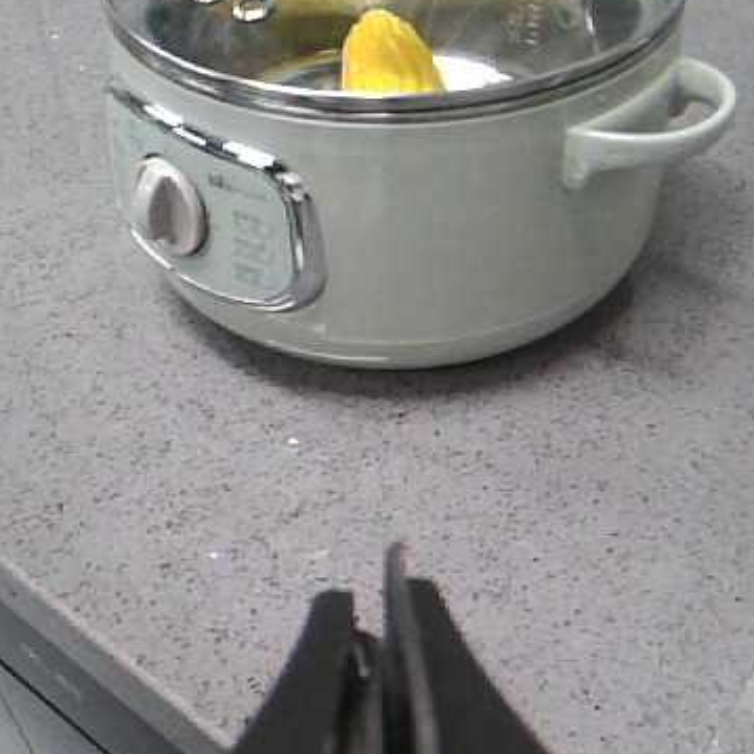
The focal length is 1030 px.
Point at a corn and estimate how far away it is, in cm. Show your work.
Location: (387, 55)
Opposite edges: (343, 50), (429, 50)
Span in the image = 429 - 343 = 86 px
Real span ≈ 4.2 cm
Distance = focal length × real span / span in the image = 1030 × 4.2 / 86 = 50.3 cm
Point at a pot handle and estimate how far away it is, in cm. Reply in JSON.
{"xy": [597, 150], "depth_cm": 36.3}
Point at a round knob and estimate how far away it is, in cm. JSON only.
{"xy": [166, 208], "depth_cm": 39.6}
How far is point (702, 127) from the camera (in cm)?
36.1
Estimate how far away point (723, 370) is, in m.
0.451
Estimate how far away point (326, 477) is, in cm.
41.2
